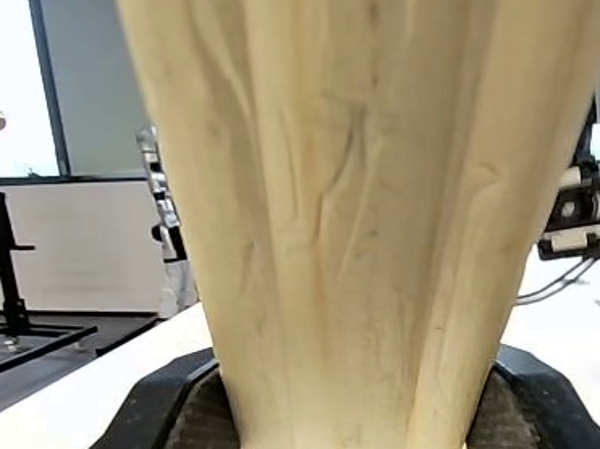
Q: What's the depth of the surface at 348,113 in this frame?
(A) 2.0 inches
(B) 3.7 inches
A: A
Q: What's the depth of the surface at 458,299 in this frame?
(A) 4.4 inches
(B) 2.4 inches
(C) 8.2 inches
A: B
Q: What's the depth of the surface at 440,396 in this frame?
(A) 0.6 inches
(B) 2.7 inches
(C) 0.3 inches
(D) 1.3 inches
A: B
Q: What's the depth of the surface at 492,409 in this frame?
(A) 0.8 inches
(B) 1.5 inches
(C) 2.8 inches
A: C
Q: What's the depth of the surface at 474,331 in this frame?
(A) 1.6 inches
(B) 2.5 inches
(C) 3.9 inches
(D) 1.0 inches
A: B
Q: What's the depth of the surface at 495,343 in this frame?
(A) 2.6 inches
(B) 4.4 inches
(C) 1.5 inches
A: A
